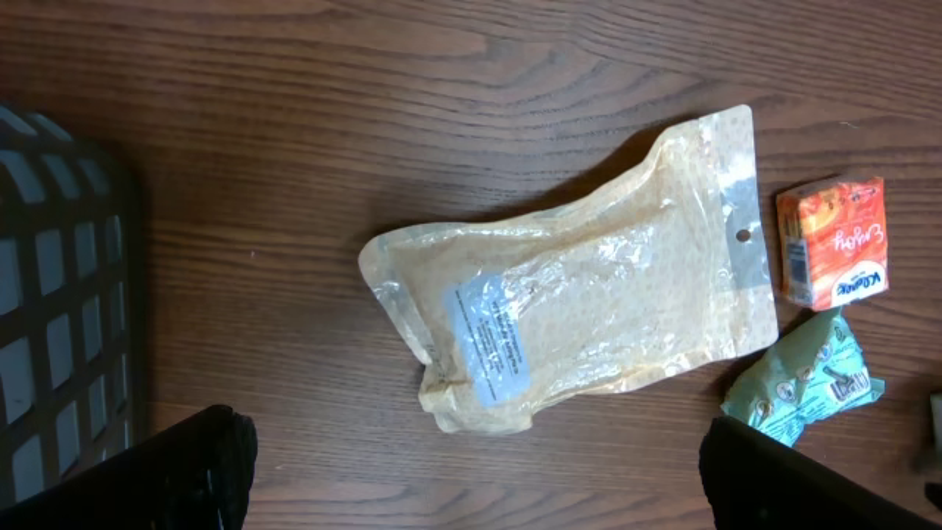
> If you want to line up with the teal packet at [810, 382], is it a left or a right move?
right
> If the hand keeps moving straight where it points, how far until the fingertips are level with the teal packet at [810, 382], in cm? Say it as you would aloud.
seventeen centimetres
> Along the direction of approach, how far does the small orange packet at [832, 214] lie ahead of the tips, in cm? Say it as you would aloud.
nineteen centimetres
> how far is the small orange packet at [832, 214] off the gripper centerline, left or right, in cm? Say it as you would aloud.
right twenty-one centimetres
